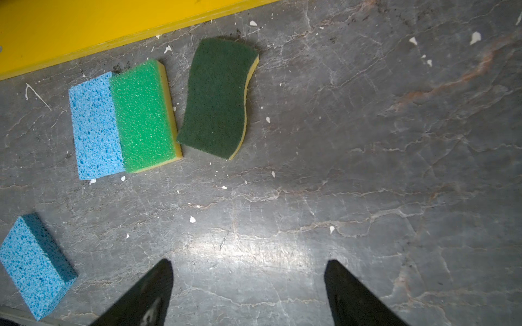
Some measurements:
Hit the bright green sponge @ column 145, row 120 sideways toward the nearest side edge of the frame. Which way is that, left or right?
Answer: left
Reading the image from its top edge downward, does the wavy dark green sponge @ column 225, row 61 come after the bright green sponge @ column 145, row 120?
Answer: no
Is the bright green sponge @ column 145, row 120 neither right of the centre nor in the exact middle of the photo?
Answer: yes
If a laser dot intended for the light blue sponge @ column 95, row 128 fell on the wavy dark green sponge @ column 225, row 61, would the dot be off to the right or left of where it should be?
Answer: right
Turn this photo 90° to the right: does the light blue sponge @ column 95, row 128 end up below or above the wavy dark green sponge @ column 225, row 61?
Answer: above
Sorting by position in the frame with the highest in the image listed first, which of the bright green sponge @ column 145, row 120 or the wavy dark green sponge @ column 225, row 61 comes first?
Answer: the wavy dark green sponge
